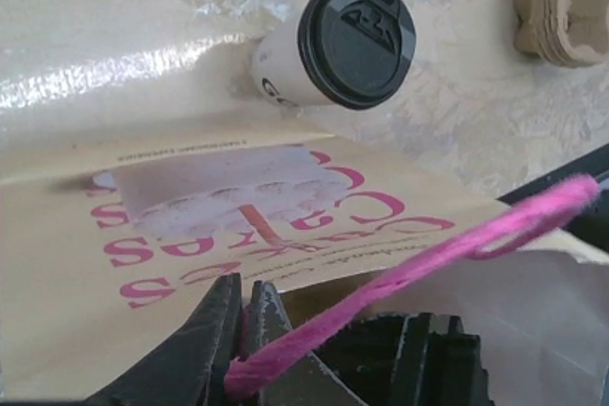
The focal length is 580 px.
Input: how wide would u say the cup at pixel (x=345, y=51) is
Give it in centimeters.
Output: 8.2 cm
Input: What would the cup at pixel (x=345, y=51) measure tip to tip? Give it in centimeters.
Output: 11.6 cm
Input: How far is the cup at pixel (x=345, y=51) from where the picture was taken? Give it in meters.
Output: 0.387 m
